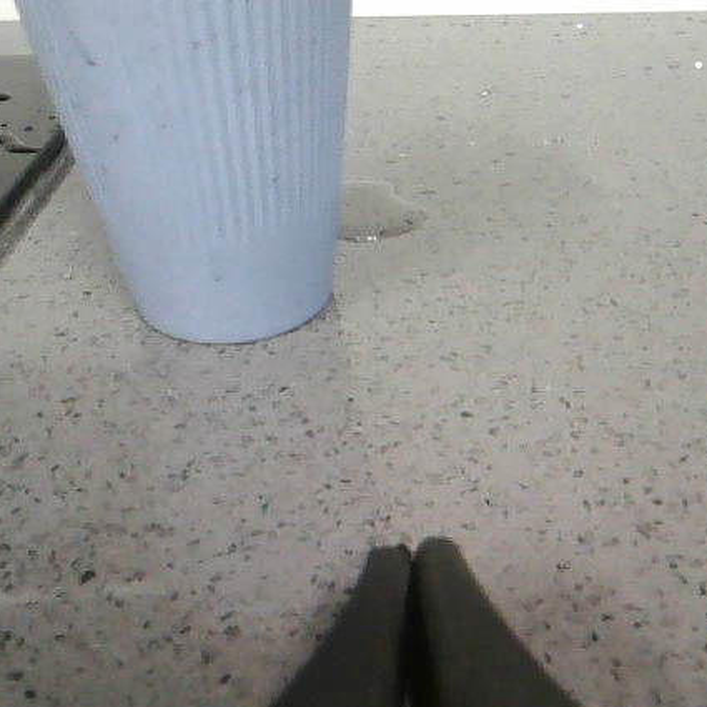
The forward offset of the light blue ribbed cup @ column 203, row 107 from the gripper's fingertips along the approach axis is 9 cm.
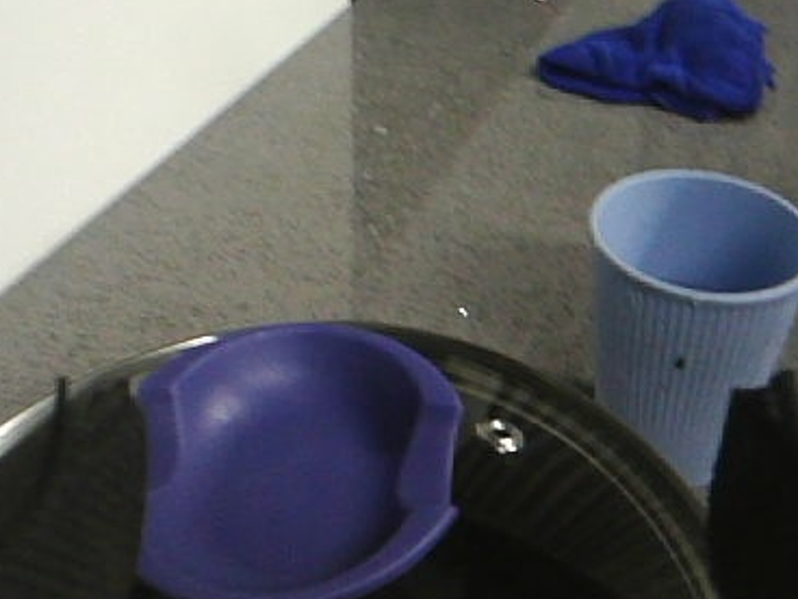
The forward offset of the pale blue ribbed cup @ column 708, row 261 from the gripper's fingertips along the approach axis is 29 cm.
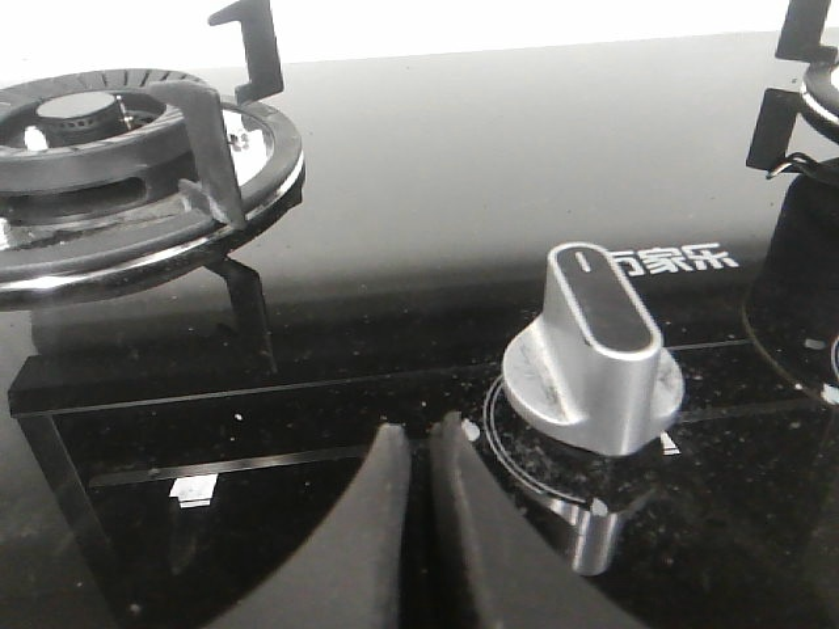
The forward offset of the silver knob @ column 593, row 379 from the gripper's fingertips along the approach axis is 2 cm.
